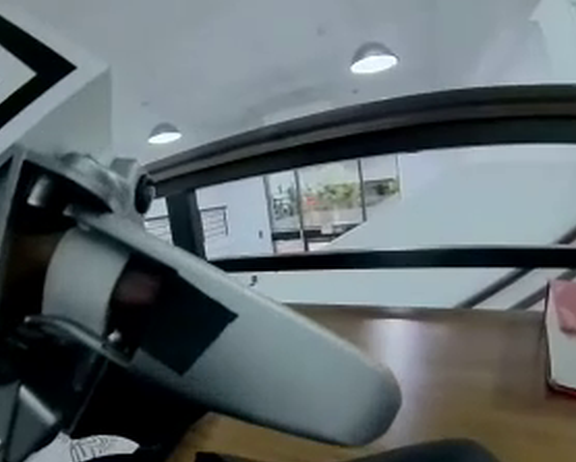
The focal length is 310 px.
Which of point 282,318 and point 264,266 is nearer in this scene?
point 282,318

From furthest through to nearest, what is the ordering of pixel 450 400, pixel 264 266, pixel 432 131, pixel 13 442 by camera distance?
pixel 264 266
pixel 432 131
pixel 450 400
pixel 13 442

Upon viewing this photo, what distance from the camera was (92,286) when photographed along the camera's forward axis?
0.079 m

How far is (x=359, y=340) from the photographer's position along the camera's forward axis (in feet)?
1.156

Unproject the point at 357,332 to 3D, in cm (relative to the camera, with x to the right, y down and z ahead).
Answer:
(8.7, 11.7, 37.6)

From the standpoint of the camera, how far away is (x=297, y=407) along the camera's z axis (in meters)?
0.092

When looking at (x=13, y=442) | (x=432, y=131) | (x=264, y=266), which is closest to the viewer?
(x=13, y=442)

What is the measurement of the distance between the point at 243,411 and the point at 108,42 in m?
4.267

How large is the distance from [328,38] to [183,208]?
4367mm

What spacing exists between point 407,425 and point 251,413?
173 mm

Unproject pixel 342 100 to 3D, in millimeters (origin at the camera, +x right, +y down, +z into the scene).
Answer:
(991, -2208, 5591)

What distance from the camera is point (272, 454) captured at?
181mm

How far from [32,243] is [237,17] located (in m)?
4.257

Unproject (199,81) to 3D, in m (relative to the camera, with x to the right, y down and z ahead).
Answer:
(-1.136, -2.189, 4.369)

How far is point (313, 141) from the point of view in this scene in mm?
506

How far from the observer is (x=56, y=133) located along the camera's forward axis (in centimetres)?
8.4

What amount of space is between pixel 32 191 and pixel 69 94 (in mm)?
32

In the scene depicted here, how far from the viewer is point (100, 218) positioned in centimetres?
8.1

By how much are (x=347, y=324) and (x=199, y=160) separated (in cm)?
37.8

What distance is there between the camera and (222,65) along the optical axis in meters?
4.185

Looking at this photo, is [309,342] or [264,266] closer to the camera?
[309,342]

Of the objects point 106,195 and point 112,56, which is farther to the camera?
point 112,56

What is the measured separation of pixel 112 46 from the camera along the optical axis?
3.199m
